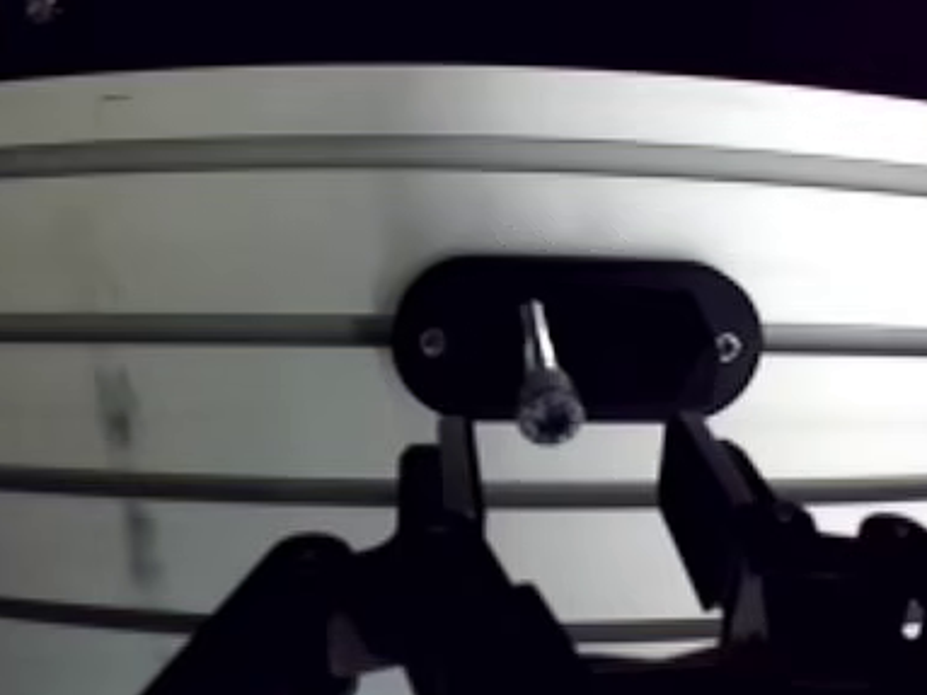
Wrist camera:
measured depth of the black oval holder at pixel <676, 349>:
9.8 in
